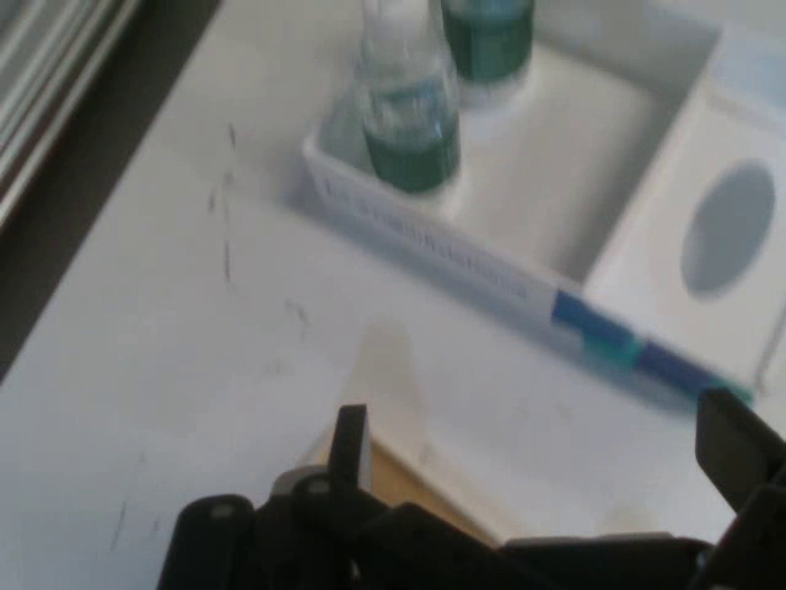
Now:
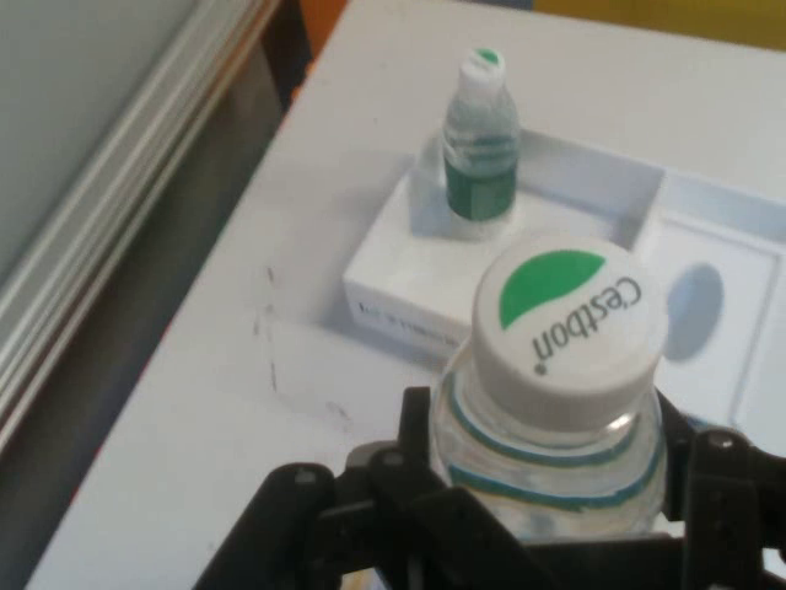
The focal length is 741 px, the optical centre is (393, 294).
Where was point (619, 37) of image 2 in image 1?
out of view
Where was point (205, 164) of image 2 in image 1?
out of view
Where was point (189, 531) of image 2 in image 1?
[122, 431]
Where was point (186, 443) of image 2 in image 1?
[124, 331]
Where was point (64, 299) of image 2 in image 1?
[6, 148]
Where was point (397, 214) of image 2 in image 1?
hidden
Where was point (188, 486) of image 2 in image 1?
[124, 380]
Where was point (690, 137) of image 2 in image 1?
out of view
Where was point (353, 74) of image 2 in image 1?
out of view
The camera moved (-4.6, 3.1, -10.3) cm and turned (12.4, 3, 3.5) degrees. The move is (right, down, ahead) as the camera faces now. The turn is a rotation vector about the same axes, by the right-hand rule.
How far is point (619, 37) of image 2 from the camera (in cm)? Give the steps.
Match in image 1: out of view, so can't triangulate
Depth ≈ 80.5 cm
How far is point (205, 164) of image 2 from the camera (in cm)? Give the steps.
Match in image 1: out of view, so can't triangulate
Depth ≈ 111.5 cm
